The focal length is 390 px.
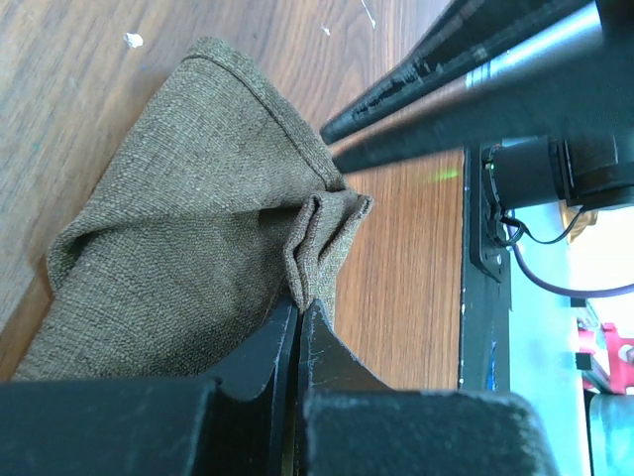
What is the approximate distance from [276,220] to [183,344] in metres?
0.057

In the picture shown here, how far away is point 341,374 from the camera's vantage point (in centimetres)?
7.7

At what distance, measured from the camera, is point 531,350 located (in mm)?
458

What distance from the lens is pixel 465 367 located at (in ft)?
1.001

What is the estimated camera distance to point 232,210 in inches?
4.91

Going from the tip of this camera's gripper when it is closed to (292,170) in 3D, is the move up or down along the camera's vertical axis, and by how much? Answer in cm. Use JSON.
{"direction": "up", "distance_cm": 5.1}

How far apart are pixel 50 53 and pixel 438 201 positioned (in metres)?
0.265

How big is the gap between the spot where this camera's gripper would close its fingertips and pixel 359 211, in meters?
0.043

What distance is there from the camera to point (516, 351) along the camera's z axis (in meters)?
0.406

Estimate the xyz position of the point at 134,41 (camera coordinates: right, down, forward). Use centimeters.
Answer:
(-6.3, -6.6, 12.6)

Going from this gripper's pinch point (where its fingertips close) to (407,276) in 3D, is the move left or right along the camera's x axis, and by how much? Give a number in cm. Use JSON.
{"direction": "right", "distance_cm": 6.3}

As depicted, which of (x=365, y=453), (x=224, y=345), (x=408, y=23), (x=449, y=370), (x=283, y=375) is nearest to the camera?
(x=365, y=453)

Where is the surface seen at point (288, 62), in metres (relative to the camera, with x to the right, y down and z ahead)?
(-0.017, -0.087, 0.187)

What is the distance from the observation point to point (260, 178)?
5.23 inches

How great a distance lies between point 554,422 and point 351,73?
52.1 centimetres

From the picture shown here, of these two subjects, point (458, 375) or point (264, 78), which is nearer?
point (264, 78)

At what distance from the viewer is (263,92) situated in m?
0.132

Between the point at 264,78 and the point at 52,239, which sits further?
the point at 264,78

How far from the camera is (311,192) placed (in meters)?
0.152

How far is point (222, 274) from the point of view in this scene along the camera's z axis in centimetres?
12.9

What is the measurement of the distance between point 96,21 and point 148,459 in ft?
0.441

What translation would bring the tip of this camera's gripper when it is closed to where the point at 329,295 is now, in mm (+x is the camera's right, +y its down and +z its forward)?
(11, -3, 8)

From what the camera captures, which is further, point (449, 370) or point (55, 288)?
point (449, 370)

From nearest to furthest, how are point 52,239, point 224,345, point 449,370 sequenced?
point 52,239 → point 224,345 → point 449,370

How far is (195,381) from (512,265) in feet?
1.518

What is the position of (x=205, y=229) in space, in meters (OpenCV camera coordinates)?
(-0.038, -0.004, 0.124)

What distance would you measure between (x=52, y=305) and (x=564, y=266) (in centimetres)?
85.0
